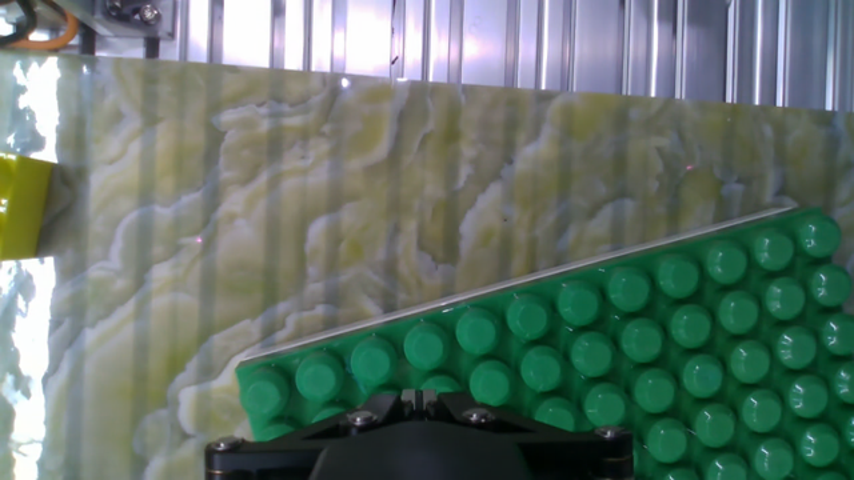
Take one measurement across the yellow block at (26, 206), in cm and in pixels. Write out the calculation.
Real span: about 6.3 cm
Opposite edges: (26, 158), (26, 258)
Apparent span = 258 - 158 = 100 px
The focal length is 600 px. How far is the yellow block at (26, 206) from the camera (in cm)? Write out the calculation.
Depth = focal length * real span / apparent span = 600 * 6.3 / 100 = 37.8 cm
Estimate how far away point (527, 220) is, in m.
0.420
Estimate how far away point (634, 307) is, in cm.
36.1
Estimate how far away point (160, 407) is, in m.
0.393
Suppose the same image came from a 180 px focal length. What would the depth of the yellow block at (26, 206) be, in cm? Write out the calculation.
Depth = focal length * real span / apparent span = 180 * 6.3 / 100 = 11.3 cm
